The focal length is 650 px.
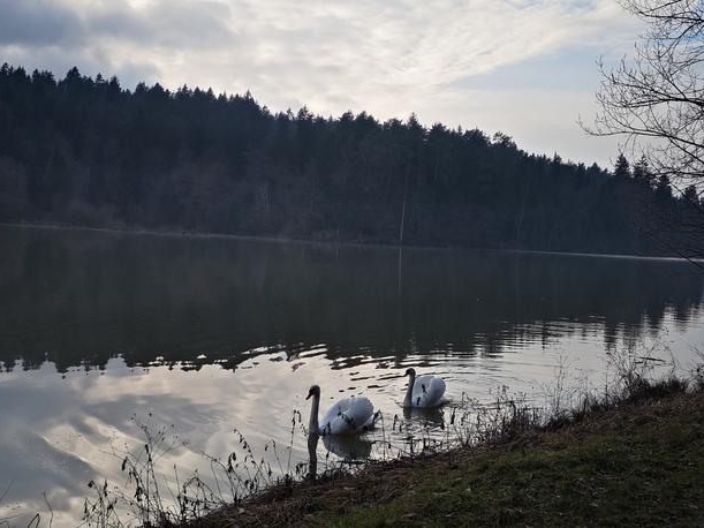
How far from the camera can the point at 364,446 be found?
11.3 metres

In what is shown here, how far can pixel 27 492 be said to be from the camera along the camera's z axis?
8326mm

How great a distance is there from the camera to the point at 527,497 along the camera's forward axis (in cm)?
608

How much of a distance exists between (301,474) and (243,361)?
773 centimetres

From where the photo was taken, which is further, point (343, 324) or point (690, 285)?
point (690, 285)

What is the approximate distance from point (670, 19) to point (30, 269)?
30.8m

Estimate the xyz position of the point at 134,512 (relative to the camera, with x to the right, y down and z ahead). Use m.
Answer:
(-2.59, 2.96, 7.77)

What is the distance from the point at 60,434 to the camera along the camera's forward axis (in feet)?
34.6

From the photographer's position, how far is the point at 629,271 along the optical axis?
233 ft

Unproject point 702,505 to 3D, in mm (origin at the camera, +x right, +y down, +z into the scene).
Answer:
(3161, 2179, 5918)

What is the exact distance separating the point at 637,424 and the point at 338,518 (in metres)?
5.26

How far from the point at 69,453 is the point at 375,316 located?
17.2 meters

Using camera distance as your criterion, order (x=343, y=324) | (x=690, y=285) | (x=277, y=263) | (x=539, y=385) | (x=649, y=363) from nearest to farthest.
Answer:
(x=539, y=385)
(x=649, y=363)
(x=343, y=324)
(x=277, y=263)
(x=690, y=285)

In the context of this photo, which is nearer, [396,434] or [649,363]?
[396,434]

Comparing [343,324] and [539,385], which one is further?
[343,324]

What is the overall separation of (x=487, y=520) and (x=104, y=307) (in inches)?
815

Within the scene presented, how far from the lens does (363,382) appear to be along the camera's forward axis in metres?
16.0

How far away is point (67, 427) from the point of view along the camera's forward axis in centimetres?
1088

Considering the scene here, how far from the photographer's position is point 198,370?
1557 centimetres

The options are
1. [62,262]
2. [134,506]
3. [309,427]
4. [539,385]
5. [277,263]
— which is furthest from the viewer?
[277,263]

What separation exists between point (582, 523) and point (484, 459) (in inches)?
99.5

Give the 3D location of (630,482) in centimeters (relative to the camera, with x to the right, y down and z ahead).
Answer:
(273, 214, 642)

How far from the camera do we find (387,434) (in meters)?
12.2
